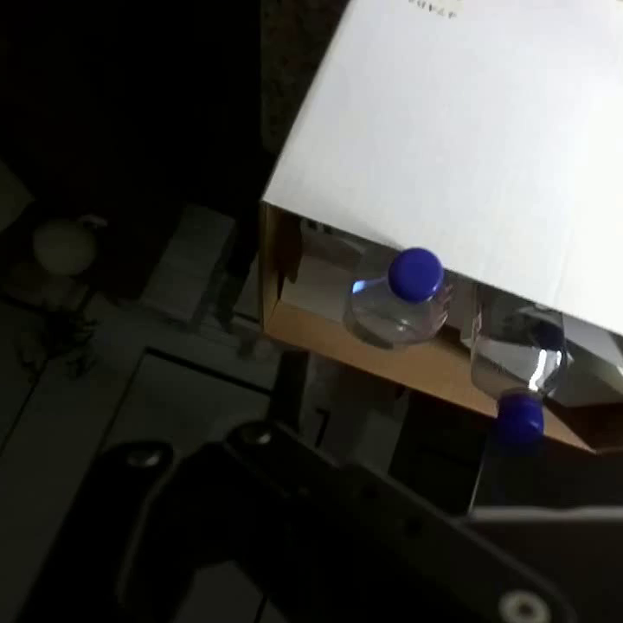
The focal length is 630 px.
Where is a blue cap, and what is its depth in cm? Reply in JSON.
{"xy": [414, 266], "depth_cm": 34.4}
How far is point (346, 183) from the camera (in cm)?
37.9
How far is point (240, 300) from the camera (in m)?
3.317
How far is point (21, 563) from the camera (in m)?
3.241
